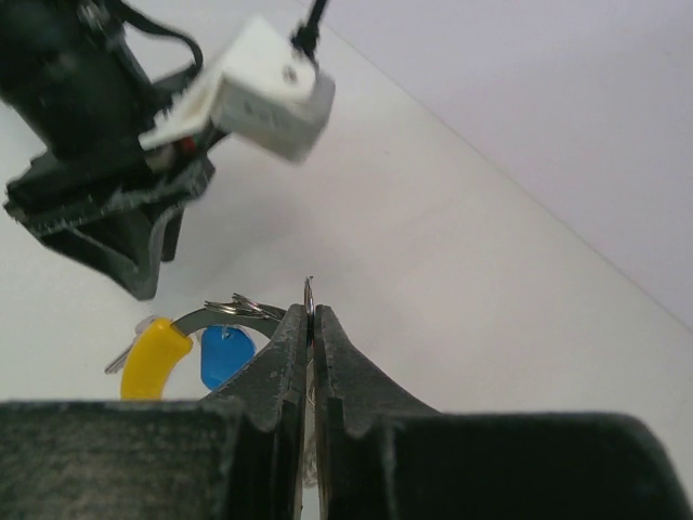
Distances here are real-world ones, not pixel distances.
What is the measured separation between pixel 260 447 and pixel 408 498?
0.59 inches

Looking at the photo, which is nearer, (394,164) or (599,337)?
(599,337)

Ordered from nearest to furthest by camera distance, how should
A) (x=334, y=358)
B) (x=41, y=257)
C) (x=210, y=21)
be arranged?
(x=334, y=358) < (x=41, y=257) < (x=210, y=21)

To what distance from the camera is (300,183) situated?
0.486 meters

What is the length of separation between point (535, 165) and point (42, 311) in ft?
2.042

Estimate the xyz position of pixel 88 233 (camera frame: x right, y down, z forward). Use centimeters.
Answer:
(-12.8, -1.3, 22.2)

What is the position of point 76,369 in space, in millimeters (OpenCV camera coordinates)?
(-169, 69, 279)

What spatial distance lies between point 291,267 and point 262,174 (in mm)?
120

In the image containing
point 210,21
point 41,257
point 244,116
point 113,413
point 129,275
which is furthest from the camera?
point 210,21

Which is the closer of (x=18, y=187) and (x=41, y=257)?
(x=18, y=187)

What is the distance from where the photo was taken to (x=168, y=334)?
0.165 meters

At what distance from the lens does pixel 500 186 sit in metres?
0.657

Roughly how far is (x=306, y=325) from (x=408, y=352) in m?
0.290

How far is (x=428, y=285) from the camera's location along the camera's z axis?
465mm

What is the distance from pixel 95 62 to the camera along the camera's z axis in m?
0.178

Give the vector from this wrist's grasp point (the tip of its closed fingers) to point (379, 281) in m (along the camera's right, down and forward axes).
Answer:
(0.042, 0.003, 0.292)

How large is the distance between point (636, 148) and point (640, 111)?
45mm

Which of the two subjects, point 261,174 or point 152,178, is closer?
point 152,178

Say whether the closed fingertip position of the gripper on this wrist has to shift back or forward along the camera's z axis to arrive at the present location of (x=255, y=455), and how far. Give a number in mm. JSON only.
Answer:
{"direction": "back", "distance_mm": 111}

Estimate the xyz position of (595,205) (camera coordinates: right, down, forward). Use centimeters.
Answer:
(33.0, -7.3, 64.1)

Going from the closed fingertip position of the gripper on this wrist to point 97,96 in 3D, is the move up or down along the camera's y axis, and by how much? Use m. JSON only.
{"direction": "up", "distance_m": 0.083}

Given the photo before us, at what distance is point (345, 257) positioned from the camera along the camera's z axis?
0.442 metres

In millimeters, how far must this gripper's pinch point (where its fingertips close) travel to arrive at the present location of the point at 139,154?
98

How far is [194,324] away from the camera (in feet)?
0.549

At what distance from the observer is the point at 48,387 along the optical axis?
266mm

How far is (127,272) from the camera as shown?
0.251m
